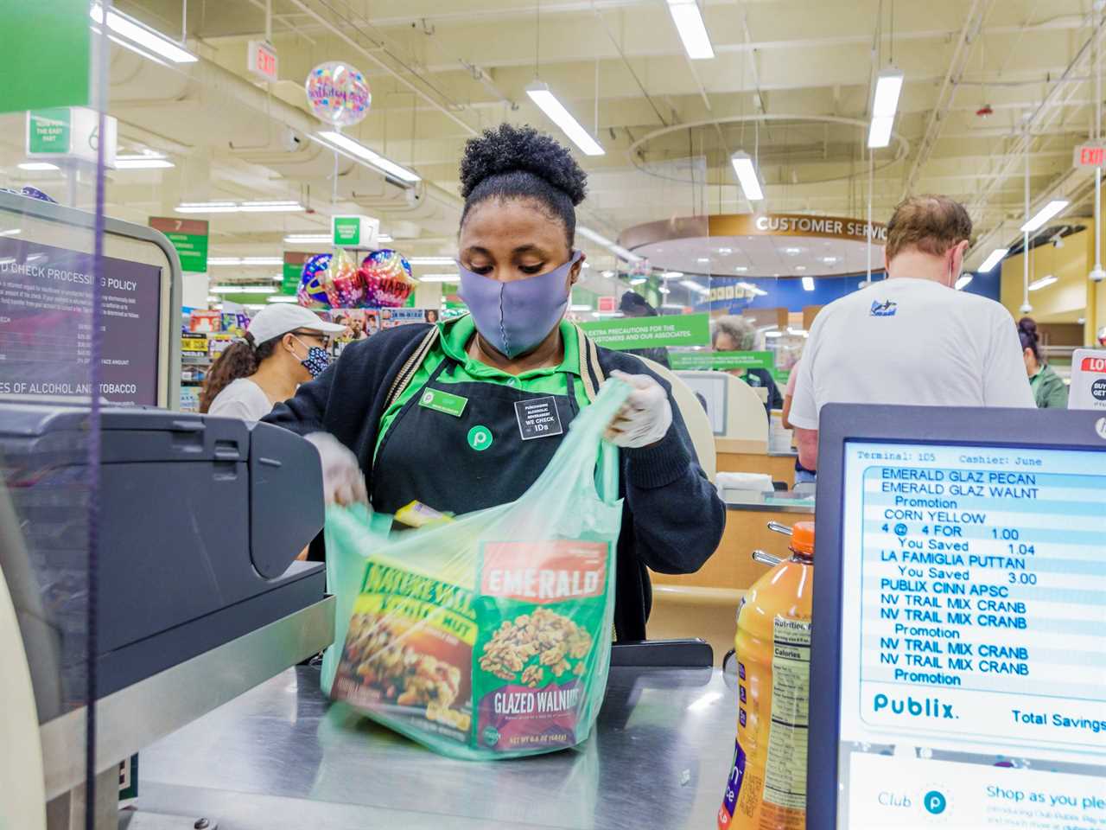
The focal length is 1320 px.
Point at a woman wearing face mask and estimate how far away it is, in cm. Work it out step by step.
Position in the image: (501, 376)
Edge pixels: (461, 164), (643, 637)
Apparent size = sqrt((643 - 461)^2 + (637 - 164)^2) = 507 px
Real size ≈ 64.2 cm
Distance = focal length * real size / apparent size = 1320 * 64.2 / 507 = 167.1 cm
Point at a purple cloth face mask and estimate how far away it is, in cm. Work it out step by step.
Position in the image: (517, 307)
Edge pixels: (473, 316), (568, 296)
Apparent size = sqrt((568 - 473)^2 + (316 - 296)^2) = 97 px
Real size ≈ 12.6 cm
Distance = focal length * real size / apparent size = 1320 * 12.6 / 97 = 171.5 cm
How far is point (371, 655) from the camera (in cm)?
132.6
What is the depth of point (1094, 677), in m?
1.023
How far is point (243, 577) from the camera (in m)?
1.143
